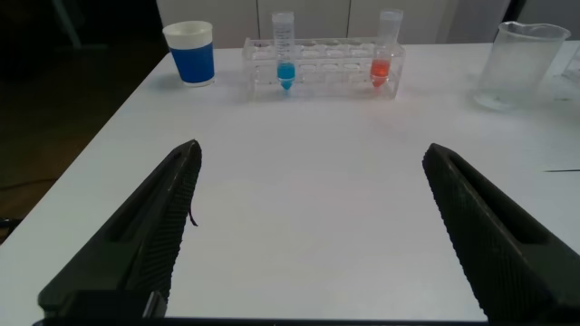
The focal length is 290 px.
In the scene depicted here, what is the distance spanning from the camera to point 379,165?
1.124ft

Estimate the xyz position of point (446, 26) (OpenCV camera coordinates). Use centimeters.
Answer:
(57.5, -48.1, 103.1)

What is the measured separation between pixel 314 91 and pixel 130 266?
0.429 metres

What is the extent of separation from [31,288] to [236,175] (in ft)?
0.660

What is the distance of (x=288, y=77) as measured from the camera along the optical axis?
0.448m

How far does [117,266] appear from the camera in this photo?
67mm

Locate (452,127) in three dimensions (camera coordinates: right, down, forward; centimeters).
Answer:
(23.0, -4.8, 39.9)

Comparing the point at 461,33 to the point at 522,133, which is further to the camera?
the point at 461,33

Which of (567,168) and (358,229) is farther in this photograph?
(567,168)

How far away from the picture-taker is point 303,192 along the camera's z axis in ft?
1.027

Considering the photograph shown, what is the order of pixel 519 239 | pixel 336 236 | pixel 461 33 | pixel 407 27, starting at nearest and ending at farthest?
pixel 519 239 → pixel 336 236 → pixel 407 27 → pixel 461 33

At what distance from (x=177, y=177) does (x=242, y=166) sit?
25.4 centimetres

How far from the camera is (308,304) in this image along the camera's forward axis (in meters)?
0.224

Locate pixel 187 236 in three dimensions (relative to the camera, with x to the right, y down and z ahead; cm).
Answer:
(-9.1, 7.0, 27.4)

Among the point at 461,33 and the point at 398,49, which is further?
the point at 461,33

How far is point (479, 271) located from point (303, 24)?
1.373m

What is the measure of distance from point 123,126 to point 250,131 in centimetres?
18.5

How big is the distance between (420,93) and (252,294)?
0.407 metres

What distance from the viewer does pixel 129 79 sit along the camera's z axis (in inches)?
92.90

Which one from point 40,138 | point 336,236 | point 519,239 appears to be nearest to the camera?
point 519,239

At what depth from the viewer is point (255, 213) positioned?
11.52 inches

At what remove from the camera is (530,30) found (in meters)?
0.400

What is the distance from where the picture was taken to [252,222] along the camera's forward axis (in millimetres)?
285
